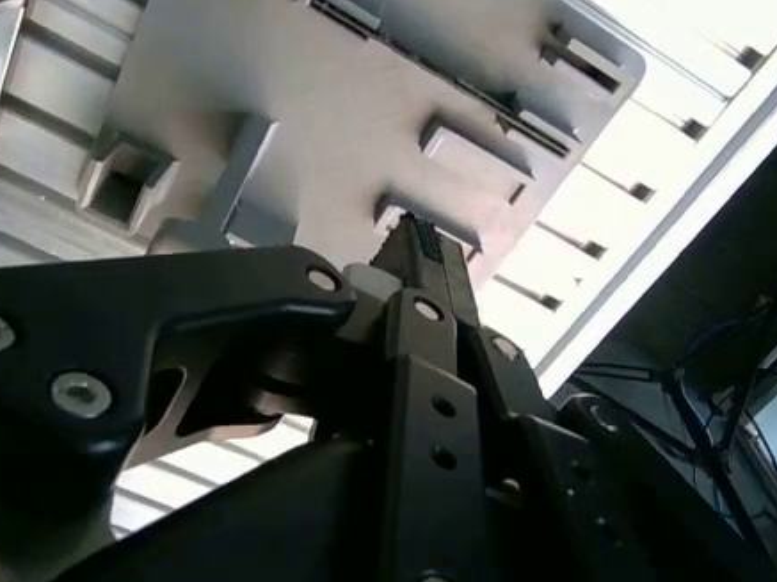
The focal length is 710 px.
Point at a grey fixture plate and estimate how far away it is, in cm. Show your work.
Location: (461, 75)
Edges: (135, 37), (613, 114)
Apparent span = sqrt((613 - 135)^2 + (114 - 37)^2) = 484 px
Actual span ≈ 23.2 cm
Depth = focal length * actual span / apparent span = 710 * 23.2 / 484 = 34.0 cm
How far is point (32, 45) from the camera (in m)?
0.336
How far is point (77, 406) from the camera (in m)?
0.074
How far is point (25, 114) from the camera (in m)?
0.356
